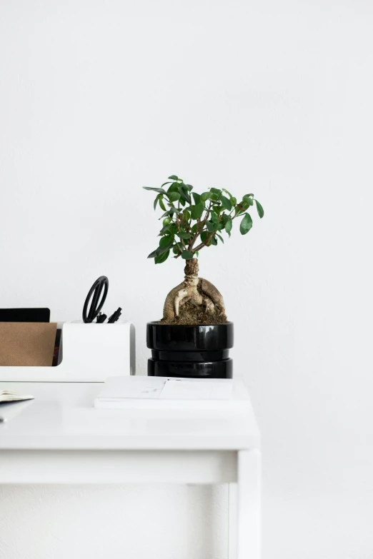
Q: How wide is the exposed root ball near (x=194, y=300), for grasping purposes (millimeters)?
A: That'd be about 118 mm.
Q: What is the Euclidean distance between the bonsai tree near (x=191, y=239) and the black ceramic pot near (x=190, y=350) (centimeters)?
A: Somewhere around 23 cm.
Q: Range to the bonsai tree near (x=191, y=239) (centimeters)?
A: It's 171 cm away.
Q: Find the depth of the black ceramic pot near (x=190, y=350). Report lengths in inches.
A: Estimated at 64 in.
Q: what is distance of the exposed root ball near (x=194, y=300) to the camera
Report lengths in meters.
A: It's 1.71 m away.
